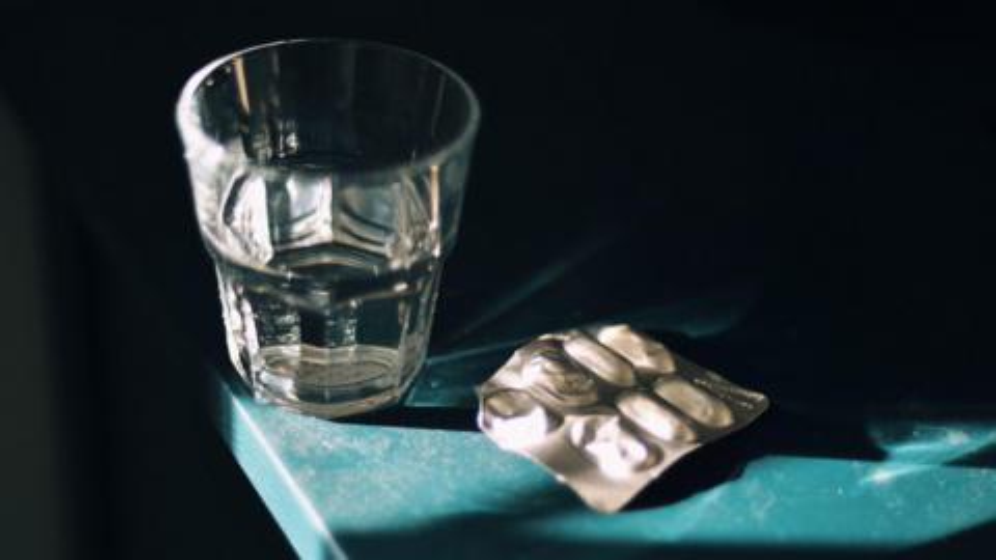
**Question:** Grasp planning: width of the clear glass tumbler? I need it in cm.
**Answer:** 7.1 cm

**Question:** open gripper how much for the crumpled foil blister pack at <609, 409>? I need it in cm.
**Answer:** 5.0 cm

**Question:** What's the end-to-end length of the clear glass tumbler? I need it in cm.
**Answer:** 10.2 cm

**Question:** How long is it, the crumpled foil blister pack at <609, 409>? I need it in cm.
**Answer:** 7.5 cm

